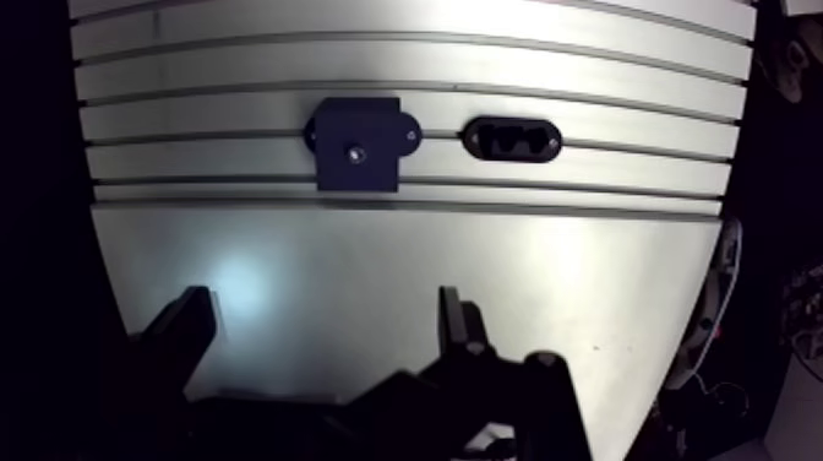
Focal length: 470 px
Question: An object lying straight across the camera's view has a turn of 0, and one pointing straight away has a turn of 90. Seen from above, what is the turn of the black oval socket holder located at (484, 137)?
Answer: About 1 degree

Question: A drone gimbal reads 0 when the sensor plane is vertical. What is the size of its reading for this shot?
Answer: About 67 degrees

